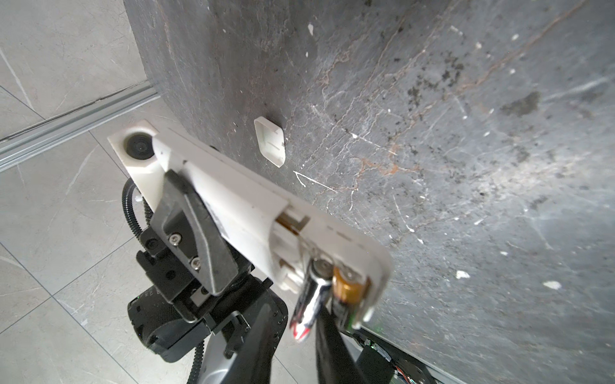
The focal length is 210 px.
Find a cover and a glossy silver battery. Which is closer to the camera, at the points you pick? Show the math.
Cover: at (270, 142), depth ≈ 26.8 cm
Glossy silver battery: at (311, 299), depth ≈ 7.6 cm
Depths: 7.6 < 26.8
Closer to the camera: glossy silver battery
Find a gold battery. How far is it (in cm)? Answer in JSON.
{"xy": [348, 289], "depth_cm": 6.2}
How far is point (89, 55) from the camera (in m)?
0.427
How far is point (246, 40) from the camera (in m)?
0.201
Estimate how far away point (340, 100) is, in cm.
16.7
